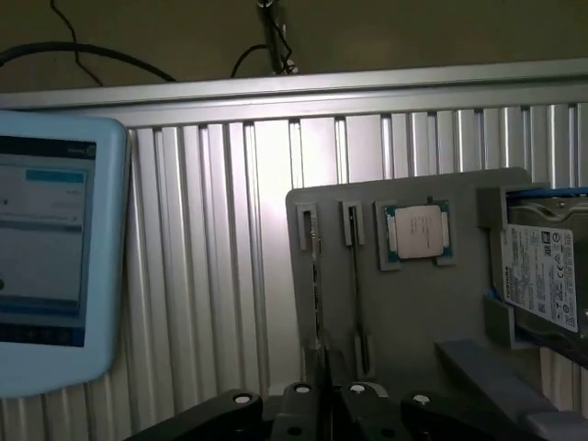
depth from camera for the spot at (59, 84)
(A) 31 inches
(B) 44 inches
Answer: B
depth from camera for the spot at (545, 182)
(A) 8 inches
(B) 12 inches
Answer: B
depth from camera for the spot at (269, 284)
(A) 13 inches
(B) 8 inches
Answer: A
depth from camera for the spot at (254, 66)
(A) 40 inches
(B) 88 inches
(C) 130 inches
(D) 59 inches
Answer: A
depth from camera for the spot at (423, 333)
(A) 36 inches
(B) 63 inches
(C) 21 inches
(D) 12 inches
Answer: D
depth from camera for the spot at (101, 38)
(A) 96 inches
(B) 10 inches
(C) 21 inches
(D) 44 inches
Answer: D
